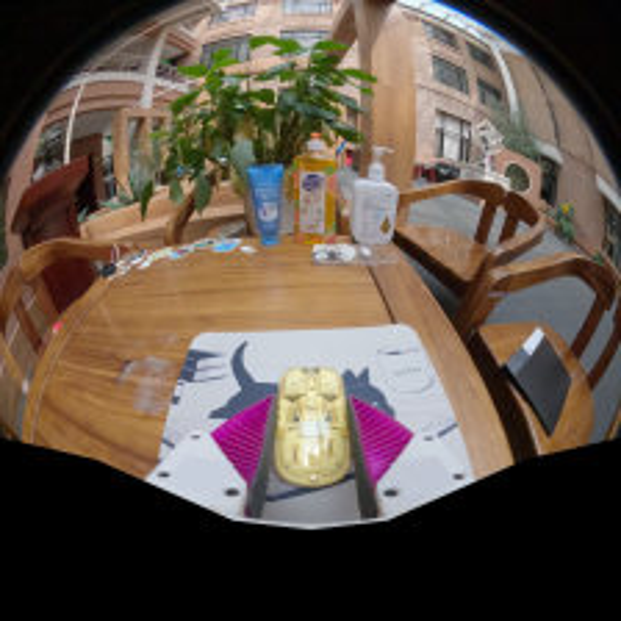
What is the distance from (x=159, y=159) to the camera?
13.881 ft

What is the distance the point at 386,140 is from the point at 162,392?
1604mm

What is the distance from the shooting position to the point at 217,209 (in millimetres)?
1439

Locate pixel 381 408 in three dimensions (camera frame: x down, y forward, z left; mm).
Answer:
(87, 195, -62)

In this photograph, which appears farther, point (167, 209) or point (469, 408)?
point (167, 209)

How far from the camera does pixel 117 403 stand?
18.1cm

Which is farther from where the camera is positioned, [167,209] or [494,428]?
[167,209]

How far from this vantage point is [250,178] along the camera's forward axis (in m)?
0.390

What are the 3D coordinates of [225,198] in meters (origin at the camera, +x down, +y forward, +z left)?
(-0.772, 1.482, 0.587)

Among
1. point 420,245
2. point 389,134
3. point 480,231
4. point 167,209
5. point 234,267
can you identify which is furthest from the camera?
point 167,209

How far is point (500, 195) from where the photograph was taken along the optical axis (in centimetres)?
82.4

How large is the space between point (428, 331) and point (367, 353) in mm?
90

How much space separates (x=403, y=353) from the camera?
245 mm

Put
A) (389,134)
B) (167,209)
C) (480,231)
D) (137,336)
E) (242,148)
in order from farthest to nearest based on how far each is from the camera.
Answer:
(167,209) > (389,134) > (480,231) > (242,148) > (137,336)

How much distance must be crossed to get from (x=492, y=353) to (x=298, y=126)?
897 millimetres

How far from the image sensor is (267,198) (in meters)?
0.413

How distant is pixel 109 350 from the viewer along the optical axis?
238 mm

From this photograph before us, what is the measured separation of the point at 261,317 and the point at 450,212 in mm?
3747

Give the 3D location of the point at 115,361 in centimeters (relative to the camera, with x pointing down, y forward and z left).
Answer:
(6.6, 22.5, 24.8)

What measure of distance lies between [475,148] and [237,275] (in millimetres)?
7946

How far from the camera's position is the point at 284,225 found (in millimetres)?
901

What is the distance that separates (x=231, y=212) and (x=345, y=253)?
3.970 feet

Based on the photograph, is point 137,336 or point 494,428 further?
point 137,336
